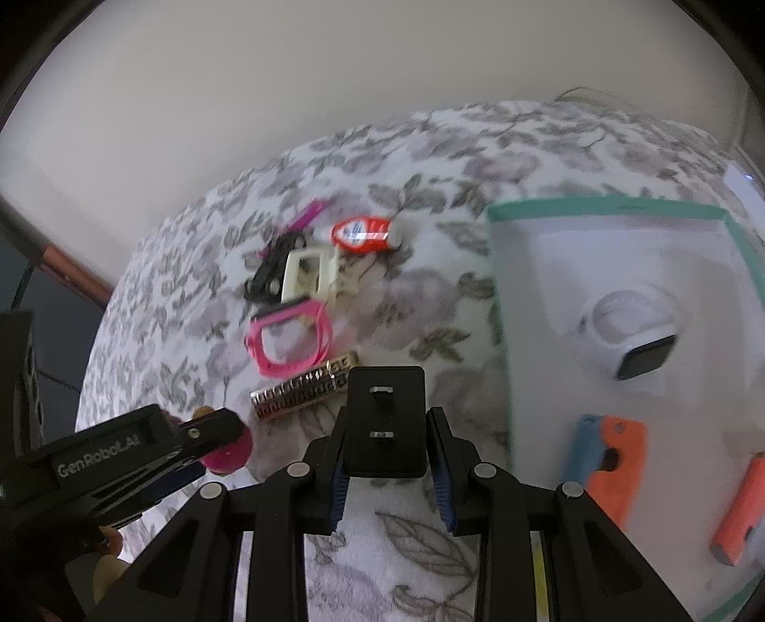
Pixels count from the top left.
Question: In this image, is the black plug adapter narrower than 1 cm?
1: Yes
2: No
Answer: 2

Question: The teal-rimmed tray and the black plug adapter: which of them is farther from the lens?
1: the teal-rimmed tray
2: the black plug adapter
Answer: 1

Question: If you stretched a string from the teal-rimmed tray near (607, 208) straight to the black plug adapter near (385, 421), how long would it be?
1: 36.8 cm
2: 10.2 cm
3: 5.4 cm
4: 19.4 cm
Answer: 4

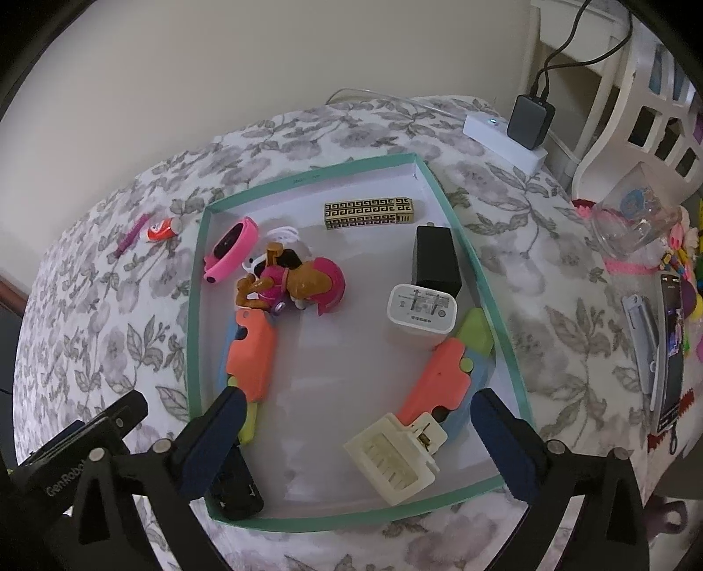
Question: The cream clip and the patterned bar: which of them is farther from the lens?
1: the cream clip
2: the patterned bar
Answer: 2

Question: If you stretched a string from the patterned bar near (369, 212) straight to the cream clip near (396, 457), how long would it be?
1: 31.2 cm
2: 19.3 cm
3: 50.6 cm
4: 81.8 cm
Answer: 2

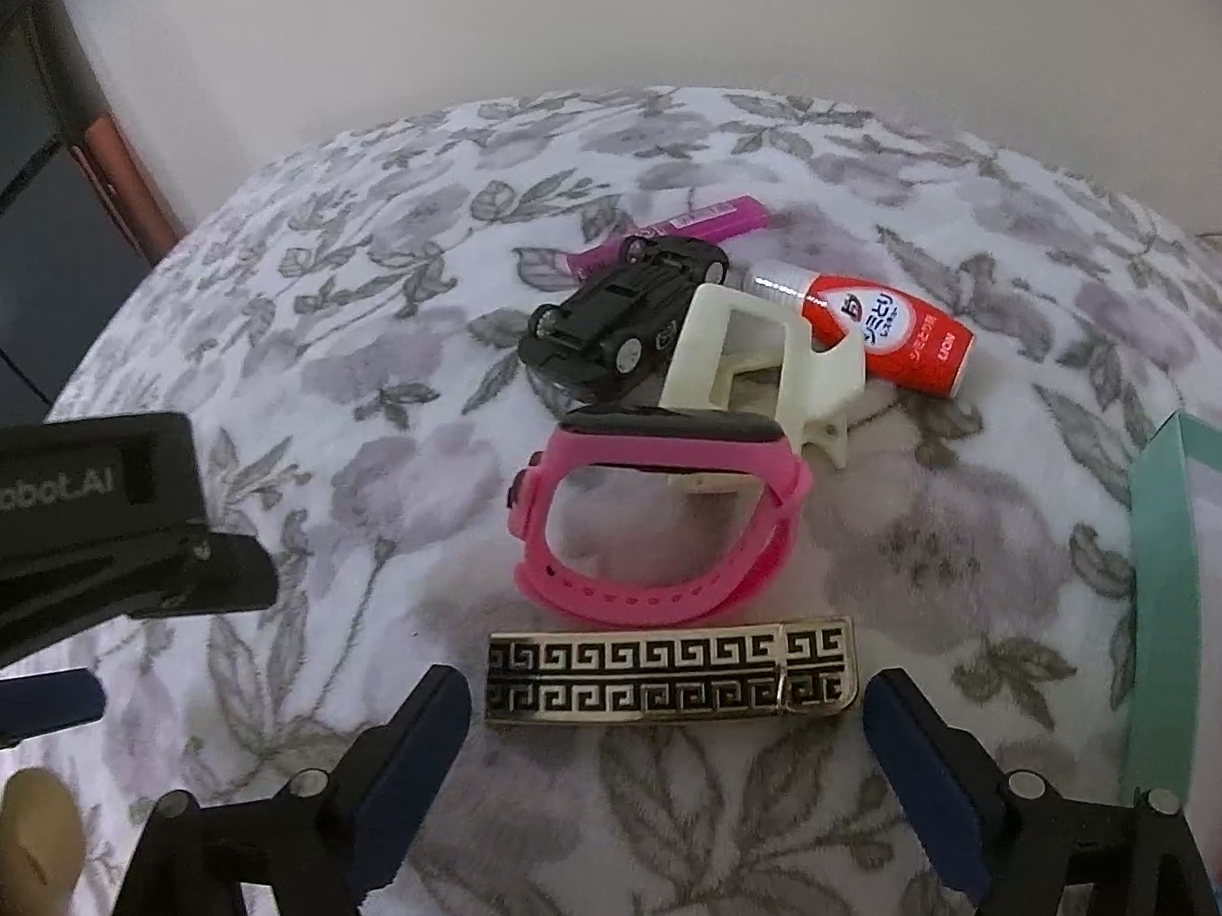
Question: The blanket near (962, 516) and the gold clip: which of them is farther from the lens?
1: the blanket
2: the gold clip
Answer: 1

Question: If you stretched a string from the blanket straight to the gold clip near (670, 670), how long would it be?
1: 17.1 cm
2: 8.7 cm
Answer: 2

